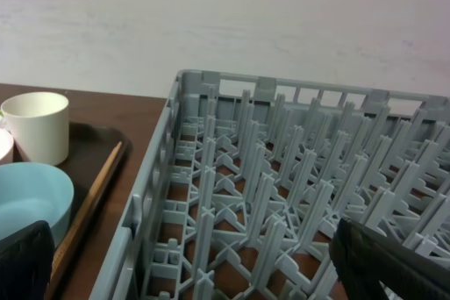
Prompt: Suppose the picture is rotated 270 degrees counterclockwise. Is the cup then in the bottom or top half?
Response: top

Prompt: Camera's-eye view: which sideways move, left or right, would risk hitting the cup?
Response: left

